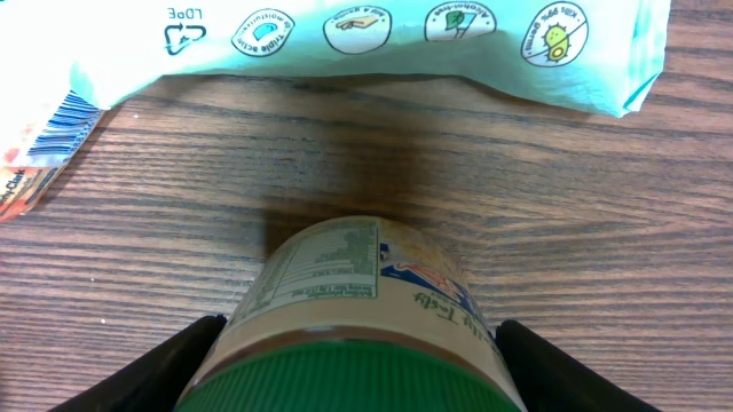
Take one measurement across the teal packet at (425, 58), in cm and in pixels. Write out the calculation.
True size ≈ 12.6 cm
Edges: (75, 58), (662, 58)
Size in pixels = 662 - 75 = 587 px
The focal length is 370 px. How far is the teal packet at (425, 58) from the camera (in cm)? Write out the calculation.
Depth = focal length * true size / size in pixels = 370 * 12.6 / 587 = 7.9 cm
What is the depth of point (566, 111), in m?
0.10
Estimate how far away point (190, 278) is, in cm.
11.9
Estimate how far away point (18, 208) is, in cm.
10.3
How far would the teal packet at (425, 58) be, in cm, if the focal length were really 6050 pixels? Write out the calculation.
Depth = focal length * true size / size in pixels = 6050 * 12.6 / 587 = 129.9 cm
